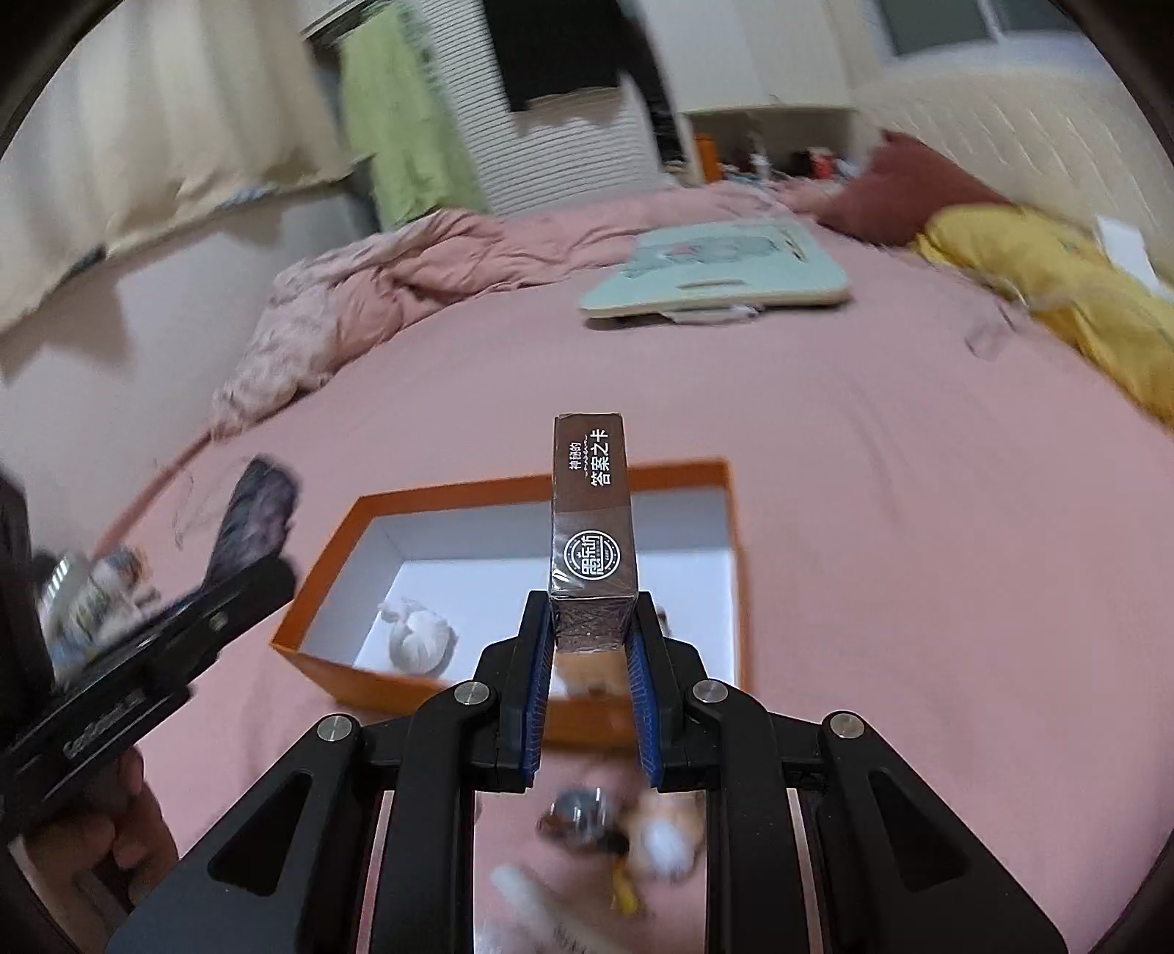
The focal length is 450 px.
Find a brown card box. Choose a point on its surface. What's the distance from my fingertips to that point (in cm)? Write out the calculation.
Where the fingertips would meet: at (588, 617), depth: about 12.9 cm
Brown card box: at (593, 548), depth: about 10.3 cm
Forward = object depth - fingertip depth = 10.3 - 12.9 = -2.6 cm
Right of the fingertips: about 0.1 cm
Down from the fingertips: about -2.4 cm
Distance = sqrt(forward^2 + right^2 + down^2) = sqrt((-2.6)^2 + 0.1^2 + (-2.4)^2) = 3.5 cm
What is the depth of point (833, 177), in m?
1.189
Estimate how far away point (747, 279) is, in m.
0.555
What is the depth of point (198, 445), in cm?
78.4
